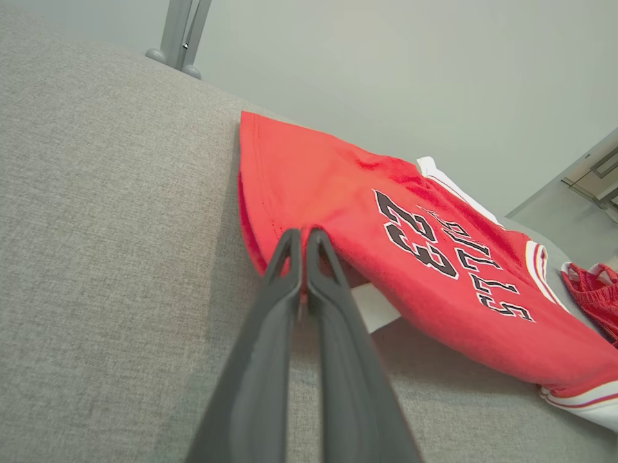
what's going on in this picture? a dark grey gripper is at the edge of a red sports jersey lying on a grey fabric surface, with a pale wall behind it.
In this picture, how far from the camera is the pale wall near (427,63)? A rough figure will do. Roughly 0.61 m from the viewpoint.
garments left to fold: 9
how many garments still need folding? there are 9 garments left to fold.
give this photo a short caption gripper reaching for a red jersey
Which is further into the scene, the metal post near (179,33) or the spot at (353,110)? The spot at (353,110) is further.
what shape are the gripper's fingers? they're long and narrow, tapering toward the tips.
